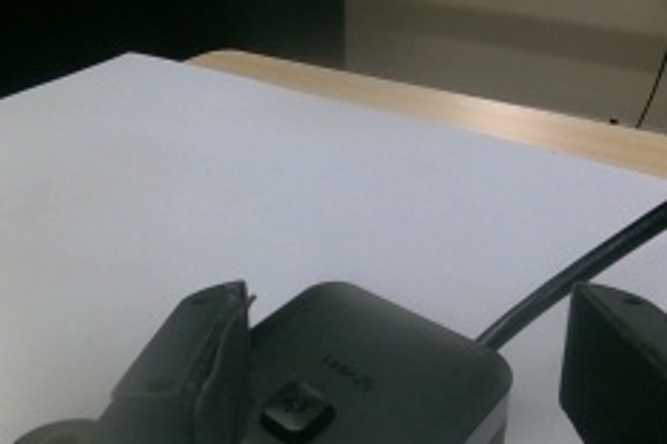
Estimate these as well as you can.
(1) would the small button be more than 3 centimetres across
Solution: no
